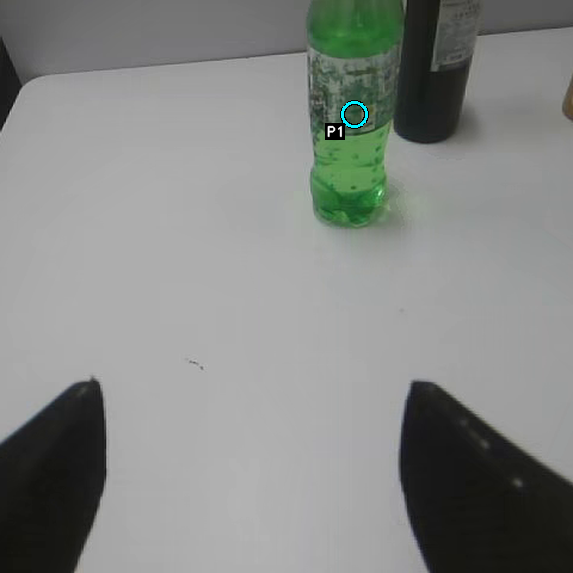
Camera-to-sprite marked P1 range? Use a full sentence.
The sprite marked P1 sits 38.5 centimeters from the camera.

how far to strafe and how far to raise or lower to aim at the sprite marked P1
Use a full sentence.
For the TCP to aim directly at the sprite marked P1, the required in-plane correction is 7.2 centimeters right and 3.3 centimeters up.

